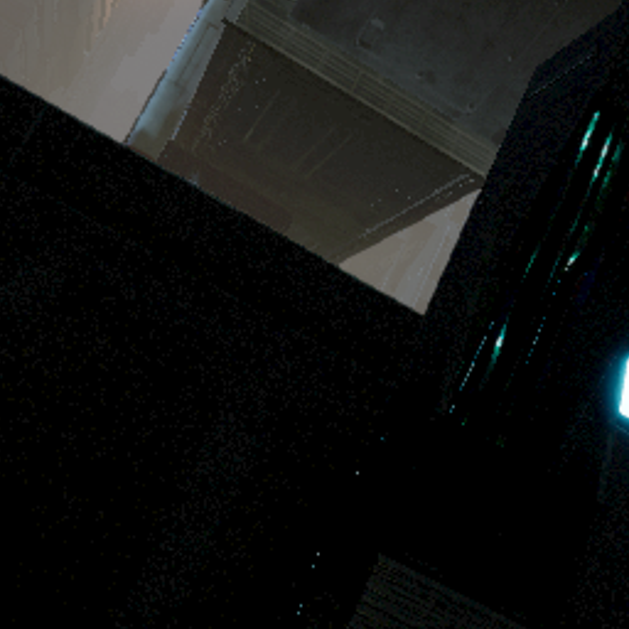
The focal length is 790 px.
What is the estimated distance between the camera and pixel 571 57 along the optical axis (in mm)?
3000

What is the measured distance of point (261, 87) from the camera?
14.6m

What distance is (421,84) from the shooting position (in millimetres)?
13134

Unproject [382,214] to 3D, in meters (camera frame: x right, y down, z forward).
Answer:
(1.40, -2.19, 17.51)

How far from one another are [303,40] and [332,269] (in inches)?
411

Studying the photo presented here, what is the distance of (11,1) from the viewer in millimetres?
57769

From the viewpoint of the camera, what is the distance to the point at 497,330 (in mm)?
2816

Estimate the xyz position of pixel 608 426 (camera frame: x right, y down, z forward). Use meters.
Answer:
(0.95, 0.37, 2.69)

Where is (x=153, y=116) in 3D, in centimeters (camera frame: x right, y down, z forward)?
(-368, -447, 1754)

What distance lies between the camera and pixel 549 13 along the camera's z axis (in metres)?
12.1

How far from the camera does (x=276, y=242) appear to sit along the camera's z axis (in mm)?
3148

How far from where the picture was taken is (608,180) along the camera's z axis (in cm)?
329

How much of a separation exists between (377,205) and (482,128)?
3.99 m

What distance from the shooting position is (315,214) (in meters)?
19.1
